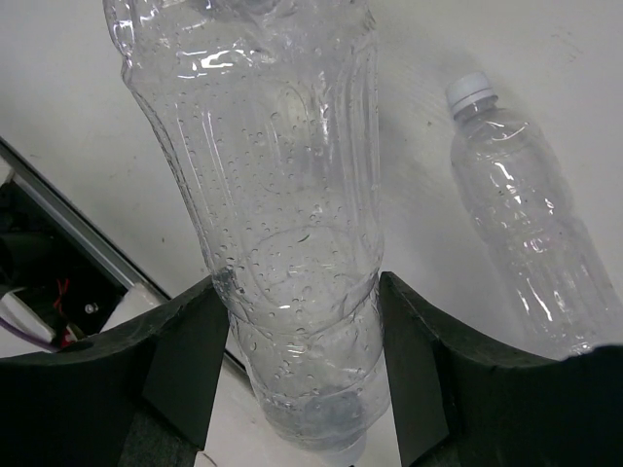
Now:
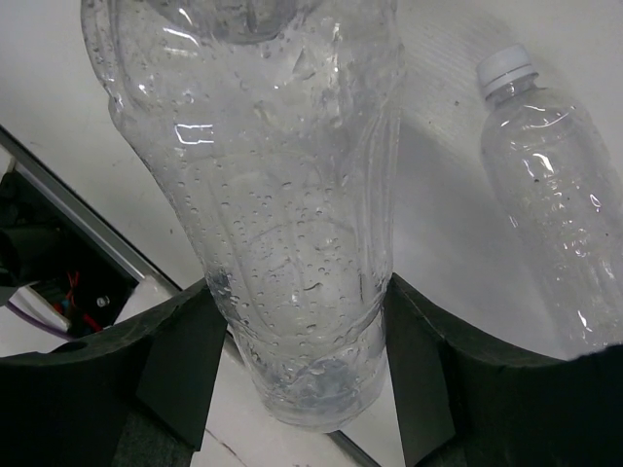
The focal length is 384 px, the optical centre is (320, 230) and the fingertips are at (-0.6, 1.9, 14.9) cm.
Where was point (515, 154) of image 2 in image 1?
[480, 163]
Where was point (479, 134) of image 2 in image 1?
[449, 150]
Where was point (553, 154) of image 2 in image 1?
[512, 163]
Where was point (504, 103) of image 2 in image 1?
[469, 121]
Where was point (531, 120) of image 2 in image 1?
[492, 134]
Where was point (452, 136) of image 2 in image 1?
[426, 153]
